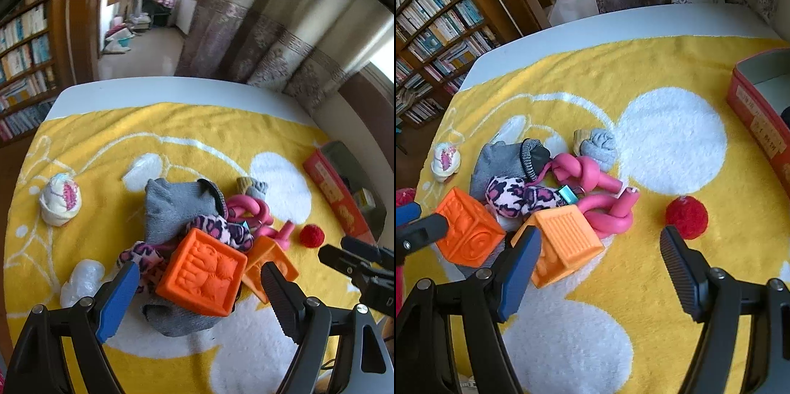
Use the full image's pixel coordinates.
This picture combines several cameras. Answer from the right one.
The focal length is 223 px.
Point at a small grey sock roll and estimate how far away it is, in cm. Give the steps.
Location: (599, 143)
Endpoints: (572, 149), (616, 149)
Apparent span = 616 - 572 = 44 px
Actual span ≈ 4.9 cm
Distance = focal length × actual span / apparent span = 223 × 4.9 / 44 = 24.8 cm
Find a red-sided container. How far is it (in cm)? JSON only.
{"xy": [784, 160], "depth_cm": 17.2}
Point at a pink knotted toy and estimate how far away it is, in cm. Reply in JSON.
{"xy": [600, 185], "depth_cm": 23.0}
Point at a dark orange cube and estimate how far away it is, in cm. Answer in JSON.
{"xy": [467, 232], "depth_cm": 16.0}
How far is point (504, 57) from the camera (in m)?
0.47
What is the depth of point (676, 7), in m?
0.39
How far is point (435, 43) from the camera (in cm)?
105.6
